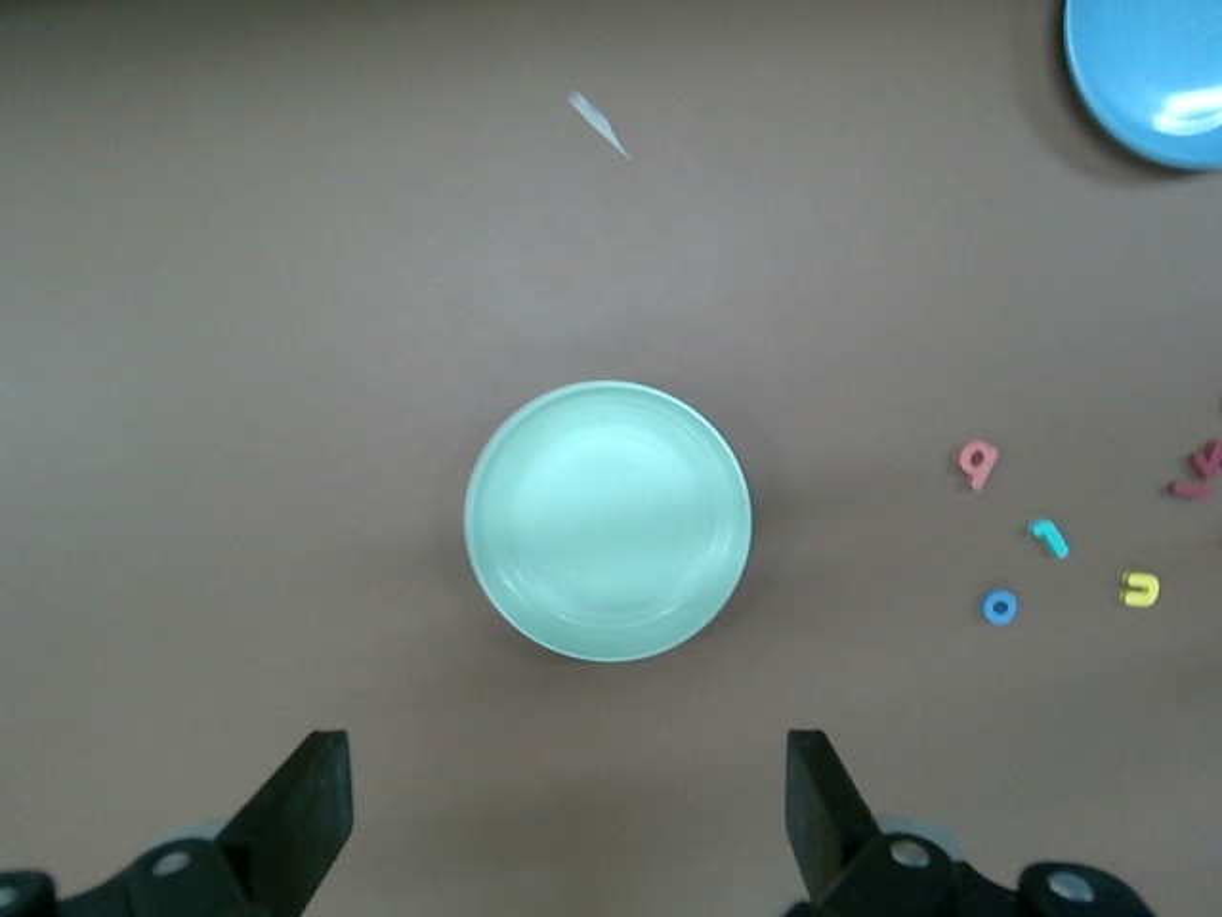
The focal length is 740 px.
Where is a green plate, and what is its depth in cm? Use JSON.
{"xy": [608, 505], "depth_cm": 53.4}
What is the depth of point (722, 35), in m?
0.50
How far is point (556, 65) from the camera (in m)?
0.50
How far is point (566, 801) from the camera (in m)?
0.57
